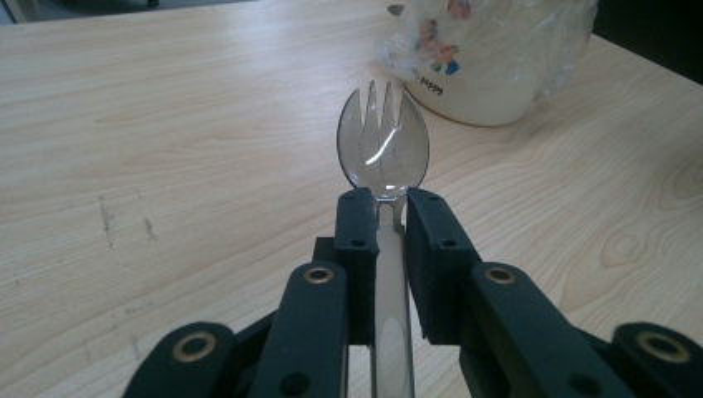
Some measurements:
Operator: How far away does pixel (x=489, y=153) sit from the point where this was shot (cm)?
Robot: 30.2 centimetres.
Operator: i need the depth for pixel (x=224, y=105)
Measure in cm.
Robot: 29.8 centimetres.
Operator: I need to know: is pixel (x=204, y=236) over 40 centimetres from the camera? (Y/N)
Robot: N.
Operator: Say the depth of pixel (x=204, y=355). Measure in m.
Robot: 0.054 metres.
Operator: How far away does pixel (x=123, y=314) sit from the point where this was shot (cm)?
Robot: 17.6 centimetres.
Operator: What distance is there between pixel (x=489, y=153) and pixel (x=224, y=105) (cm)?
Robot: 22.6 centimetres.
